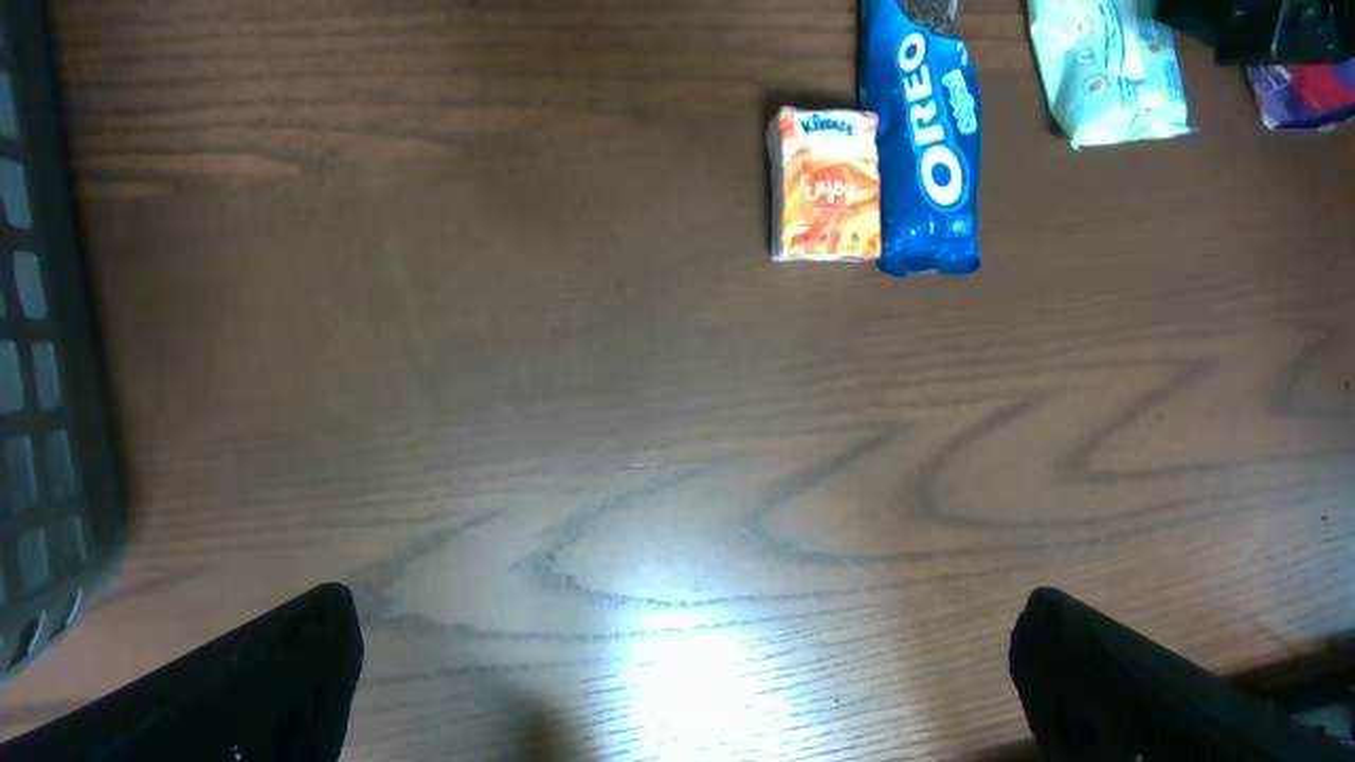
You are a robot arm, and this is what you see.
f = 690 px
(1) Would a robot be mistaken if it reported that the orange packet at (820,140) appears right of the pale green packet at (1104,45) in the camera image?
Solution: Yes.
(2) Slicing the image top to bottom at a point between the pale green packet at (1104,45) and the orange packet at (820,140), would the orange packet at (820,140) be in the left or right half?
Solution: Left.
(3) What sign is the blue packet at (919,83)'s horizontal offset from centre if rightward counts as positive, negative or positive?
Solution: Positive.
